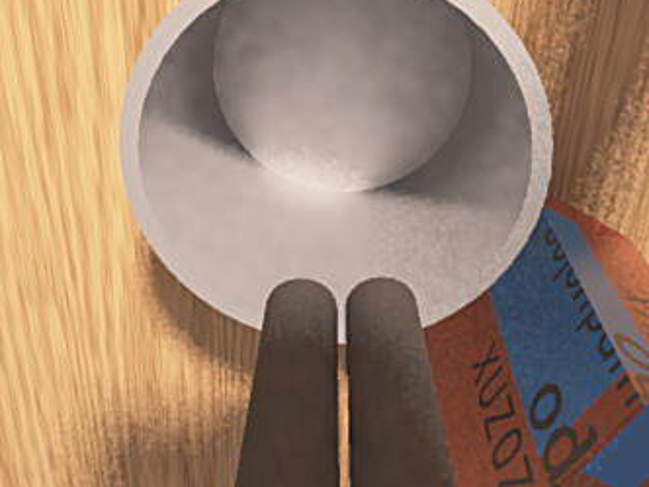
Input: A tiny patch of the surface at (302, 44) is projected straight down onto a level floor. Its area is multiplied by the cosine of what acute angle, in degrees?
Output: ~0°
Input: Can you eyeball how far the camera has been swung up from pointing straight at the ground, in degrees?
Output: ~31°
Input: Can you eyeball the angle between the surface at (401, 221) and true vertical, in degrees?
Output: ~2°
